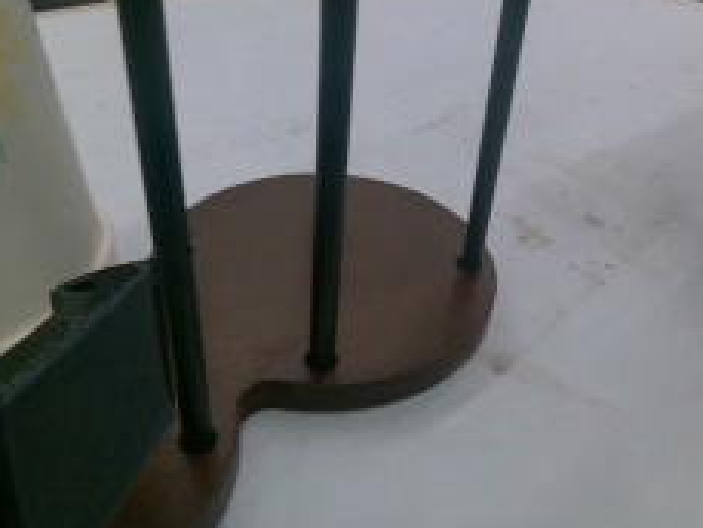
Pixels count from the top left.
Does the upright black rods seen at column 151, row 179 sit beyond the 3 inches mark from the camera? Reply YES or NO.
Answer:
YES
Guess how far the spot at column 403, row 253 is from the lens. (Unit: inches) Just the number.
Answer:
8.5
At what distance from the camera does the spot at column 231, row 158 appear in inches? Just the number.
Answer:
11.2
Which one is more in the foreground, the spot at column 219, row 136 or the spot at column 296, row 277?
Answer:
spot at column 296, row 277
Estimate the true distance between the spot at column 403, row 253 and the upright black rods seen at column 151, row 179. (Unit: inches) Just the number.
Answer:
4.5
